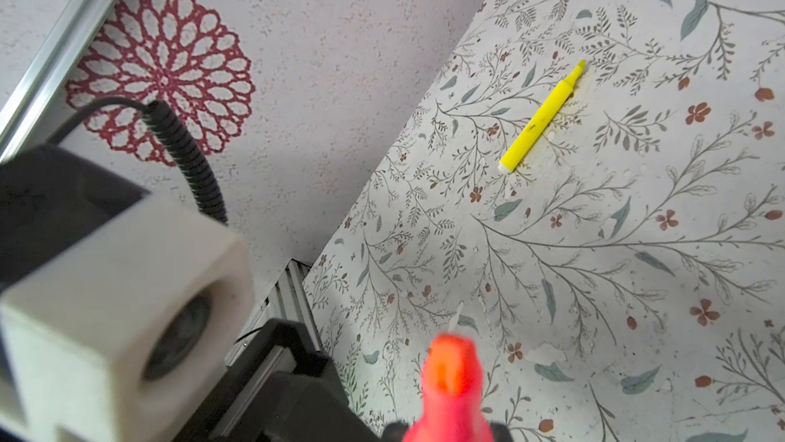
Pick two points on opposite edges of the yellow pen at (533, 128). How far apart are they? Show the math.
Physical size ~ 12.5 cm
Edges: (501, 173), (584, 61)
Apparent size = sqrt((584 - 501)**2 + (173 - 61)**2) = 139 px
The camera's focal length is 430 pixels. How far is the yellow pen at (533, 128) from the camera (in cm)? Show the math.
Distance from the camera = focal length * physical size / apparent size = 430 * 12.5 / 139 = 38.7 cm
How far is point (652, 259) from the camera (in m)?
0.28
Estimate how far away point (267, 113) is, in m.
0.61
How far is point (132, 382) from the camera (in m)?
0.07
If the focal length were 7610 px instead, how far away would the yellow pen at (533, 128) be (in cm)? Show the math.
Distance from the camera = focal length * physical size / apparent size = 7610 * 12.5 / 139 = 684.4 cm
